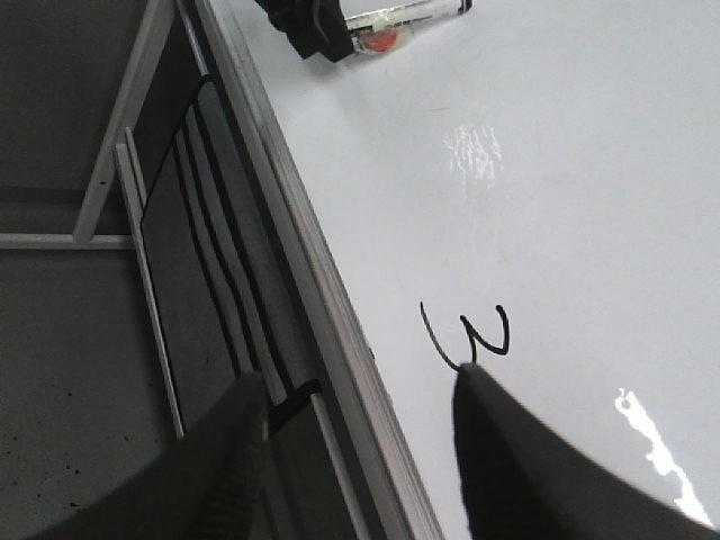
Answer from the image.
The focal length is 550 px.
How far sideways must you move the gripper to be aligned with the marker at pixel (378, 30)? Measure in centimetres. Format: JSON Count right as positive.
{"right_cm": 1.6}
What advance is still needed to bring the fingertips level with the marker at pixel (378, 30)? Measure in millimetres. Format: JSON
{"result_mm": 386}
